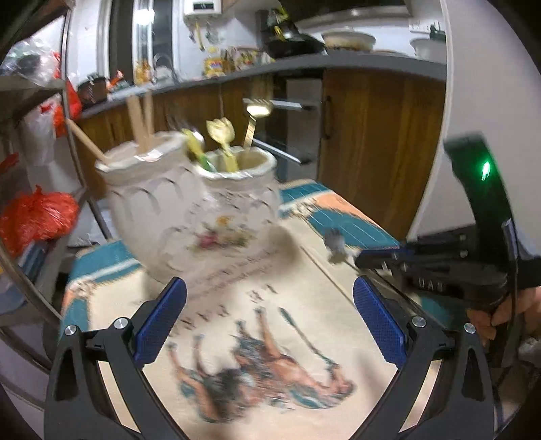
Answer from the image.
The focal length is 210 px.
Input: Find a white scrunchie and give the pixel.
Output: not in frame
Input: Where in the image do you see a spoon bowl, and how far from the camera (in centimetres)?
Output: (335,244), 21.7 cm
